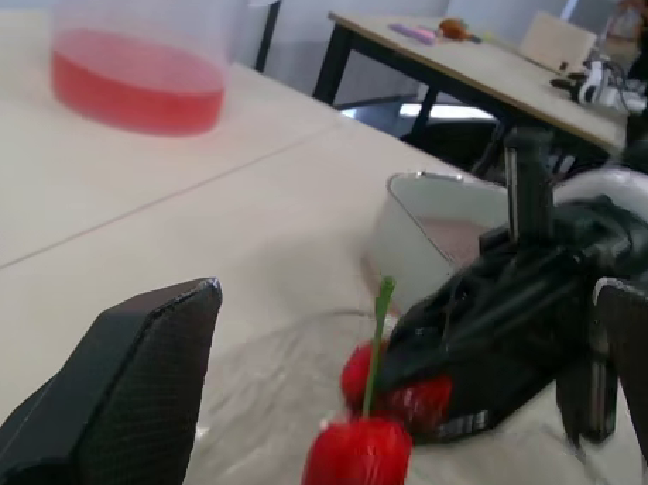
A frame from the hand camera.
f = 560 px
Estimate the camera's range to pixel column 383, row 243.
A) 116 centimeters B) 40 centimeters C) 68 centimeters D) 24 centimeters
B)
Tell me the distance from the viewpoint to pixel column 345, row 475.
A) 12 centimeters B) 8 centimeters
A)
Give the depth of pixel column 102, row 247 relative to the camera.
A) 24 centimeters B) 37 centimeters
B)
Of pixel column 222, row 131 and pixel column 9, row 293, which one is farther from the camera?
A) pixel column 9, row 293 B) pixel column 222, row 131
B)
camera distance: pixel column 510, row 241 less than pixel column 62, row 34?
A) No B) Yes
B)
